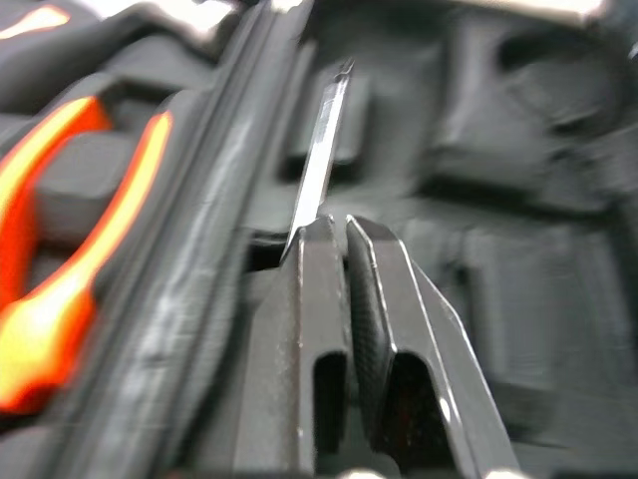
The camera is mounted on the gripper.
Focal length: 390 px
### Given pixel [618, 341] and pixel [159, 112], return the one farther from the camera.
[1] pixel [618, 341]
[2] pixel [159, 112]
[2]

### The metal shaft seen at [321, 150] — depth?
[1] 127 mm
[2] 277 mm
[1]

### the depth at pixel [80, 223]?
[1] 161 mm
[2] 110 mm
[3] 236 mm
[2]

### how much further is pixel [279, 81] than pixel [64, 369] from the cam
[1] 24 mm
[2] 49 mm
[2]

